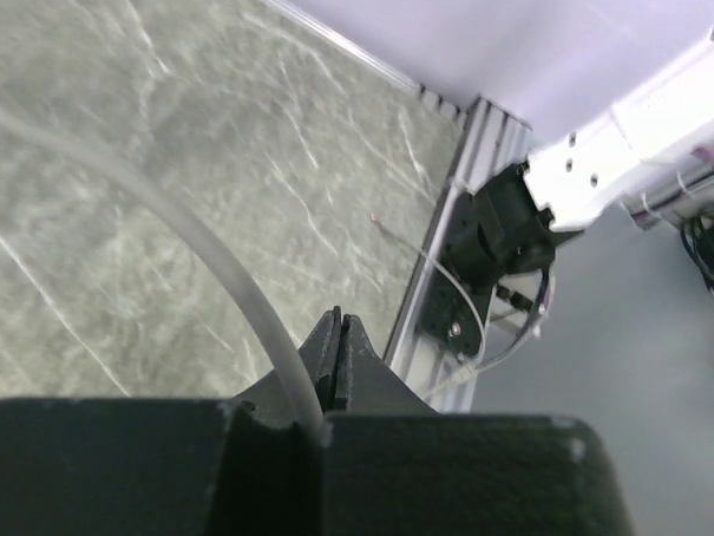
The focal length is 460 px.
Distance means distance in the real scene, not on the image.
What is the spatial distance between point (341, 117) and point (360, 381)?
19.44 inches

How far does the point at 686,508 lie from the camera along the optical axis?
1.589ft

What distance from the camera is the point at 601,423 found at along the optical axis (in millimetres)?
488

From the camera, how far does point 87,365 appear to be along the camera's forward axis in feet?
1.10

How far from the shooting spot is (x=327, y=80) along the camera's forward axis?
55.8cm

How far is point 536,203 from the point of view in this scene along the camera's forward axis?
1.200 ft

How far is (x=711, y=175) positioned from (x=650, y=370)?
0.28 metres

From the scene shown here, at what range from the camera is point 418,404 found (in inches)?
3.08

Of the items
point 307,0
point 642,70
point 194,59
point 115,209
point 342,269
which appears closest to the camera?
point 115,209

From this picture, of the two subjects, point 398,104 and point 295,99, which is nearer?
point 295,99

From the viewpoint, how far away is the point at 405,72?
651 mm

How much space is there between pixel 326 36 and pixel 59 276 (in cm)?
43.4

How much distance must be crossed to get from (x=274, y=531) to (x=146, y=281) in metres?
0.36

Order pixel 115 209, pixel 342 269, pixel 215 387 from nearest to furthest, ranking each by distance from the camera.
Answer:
pixel 215 387, pixel 115 209, pixel 342 269

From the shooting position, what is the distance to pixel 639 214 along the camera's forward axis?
0.67 metres

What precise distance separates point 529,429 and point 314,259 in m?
0.42

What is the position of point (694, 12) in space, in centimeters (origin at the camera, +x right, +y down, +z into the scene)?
(37.0, -28.0, 49.7)

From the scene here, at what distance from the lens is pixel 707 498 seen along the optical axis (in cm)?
50.1

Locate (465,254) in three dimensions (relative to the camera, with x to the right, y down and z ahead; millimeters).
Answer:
(110, -14, 467)

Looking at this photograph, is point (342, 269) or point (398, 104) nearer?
point (342, 269)

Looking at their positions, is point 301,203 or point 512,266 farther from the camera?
point 301,203

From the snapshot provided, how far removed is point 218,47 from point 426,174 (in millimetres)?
275

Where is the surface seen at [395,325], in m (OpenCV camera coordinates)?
(0.038, 0.055, 0.448)
